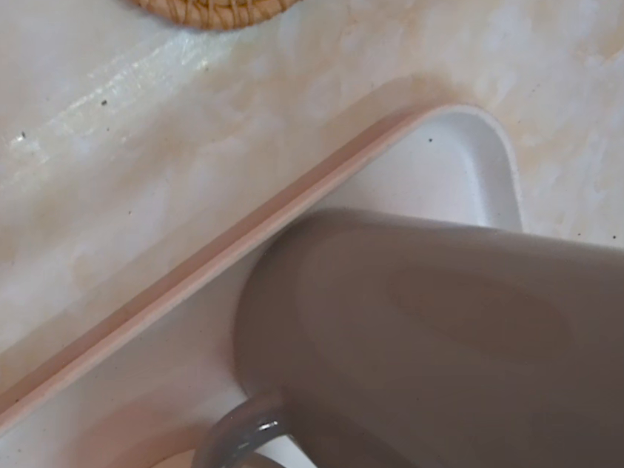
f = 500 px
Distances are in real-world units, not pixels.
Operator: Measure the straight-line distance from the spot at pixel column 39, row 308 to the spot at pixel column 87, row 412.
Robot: 3.6 cm
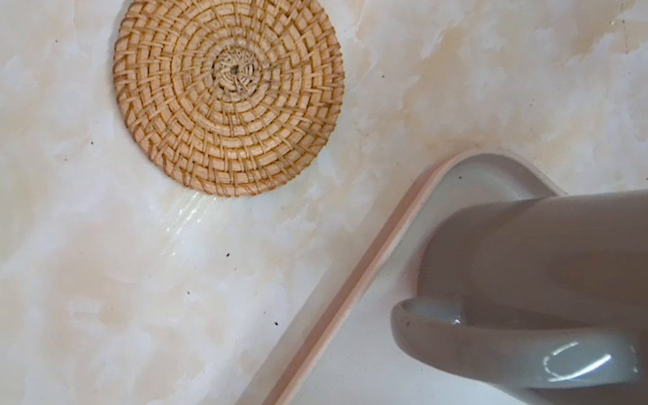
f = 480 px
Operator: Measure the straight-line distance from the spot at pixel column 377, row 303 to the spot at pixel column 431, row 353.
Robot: 7.5 cm
